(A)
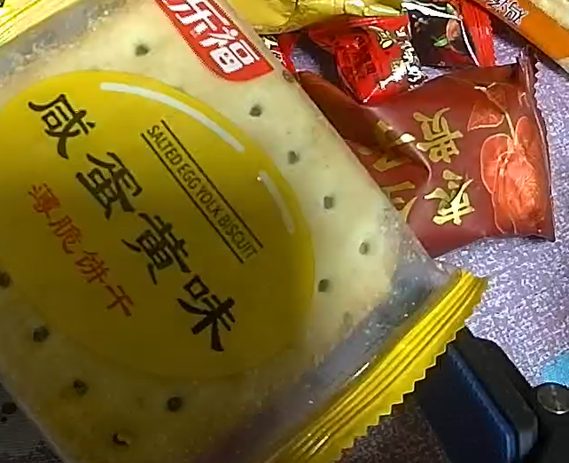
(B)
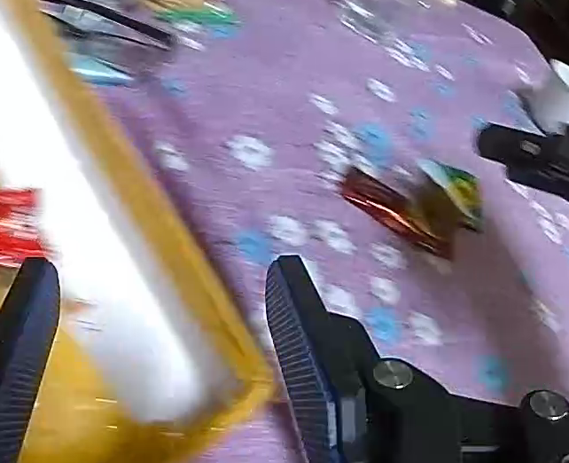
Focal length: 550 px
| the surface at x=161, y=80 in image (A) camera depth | 8.3 centimeters. |
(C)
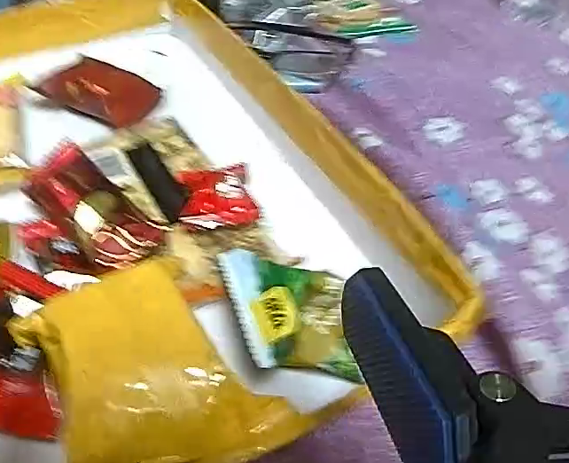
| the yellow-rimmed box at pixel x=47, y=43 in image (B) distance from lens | 24.6 centimeters. |
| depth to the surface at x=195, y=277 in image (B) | 20.6 centimeters. |
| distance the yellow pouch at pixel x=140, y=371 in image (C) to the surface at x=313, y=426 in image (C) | 5.1 centimeters. |
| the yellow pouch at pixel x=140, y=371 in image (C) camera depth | 14.7 centimeters. |
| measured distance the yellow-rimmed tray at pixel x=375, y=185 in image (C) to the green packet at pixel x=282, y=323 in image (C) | 7.6 centimeters. |
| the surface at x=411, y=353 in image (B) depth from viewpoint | 28.2 centimeters. |
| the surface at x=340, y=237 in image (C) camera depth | 25.2 centimeters. |
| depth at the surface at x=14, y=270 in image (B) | 18.7 centimeters. |
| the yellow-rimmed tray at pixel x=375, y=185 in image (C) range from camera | 22.5 centimeters. |
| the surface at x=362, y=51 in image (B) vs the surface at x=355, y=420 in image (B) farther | The surface at x=362, y=51 in image (B). |
